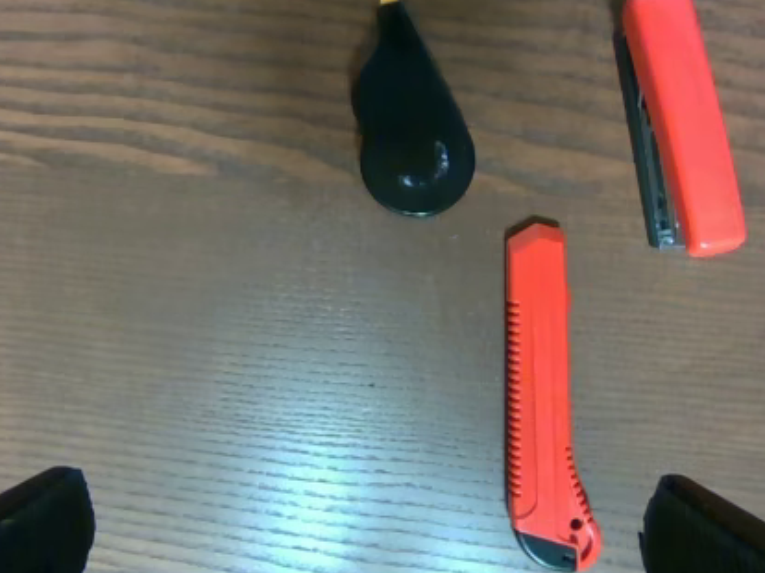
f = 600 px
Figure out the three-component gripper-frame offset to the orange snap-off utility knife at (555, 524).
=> To get to the orange snap-off utility knife at (555, 524): 8.1 centimetres right, 12.8 centimetres down and 11.3 centimetres forward.
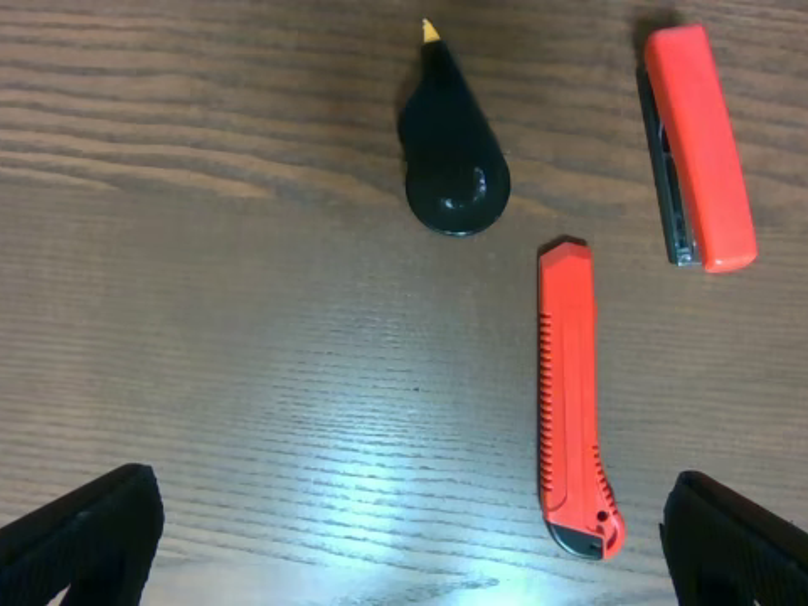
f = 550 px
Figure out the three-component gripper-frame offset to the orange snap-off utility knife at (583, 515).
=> To get to the orange snap-off utility knife at (583, 515): 8.1 centimetres right, 12.8 centimetres down and 11.3 centimetres forward.
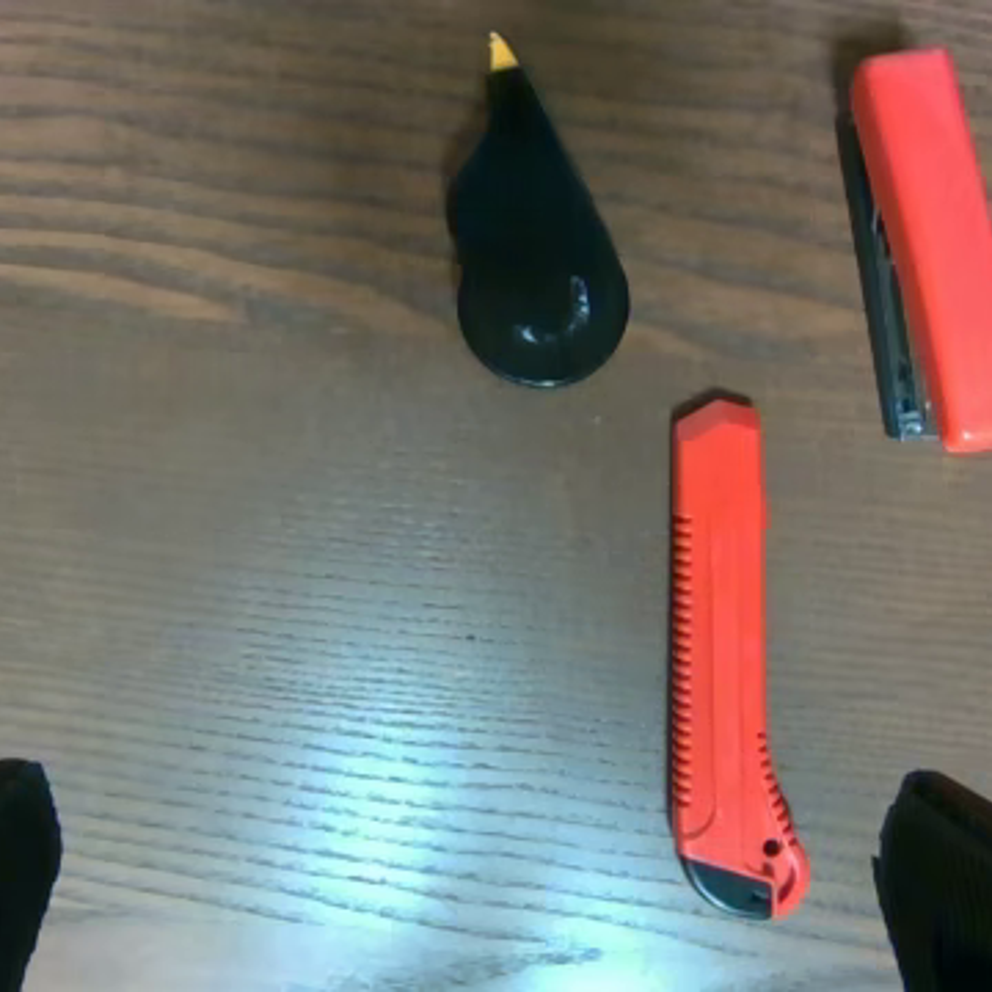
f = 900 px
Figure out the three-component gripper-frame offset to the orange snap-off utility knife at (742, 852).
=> To get to the orange snap-off utility knife at (742, 852): 8.0 centimetres right, 13.0 centimetres down and 11.3 centimetres forward.
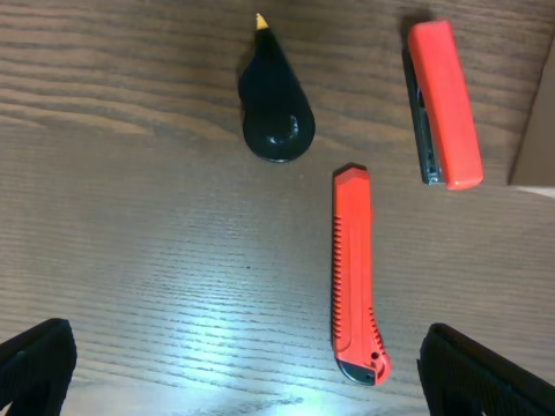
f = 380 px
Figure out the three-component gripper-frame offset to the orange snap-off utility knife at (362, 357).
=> To get to the orange snap-off utility knife at (362, 357): 8.0 centimetres right, 13.0 centimetres down and 11.3 centimetres forward.
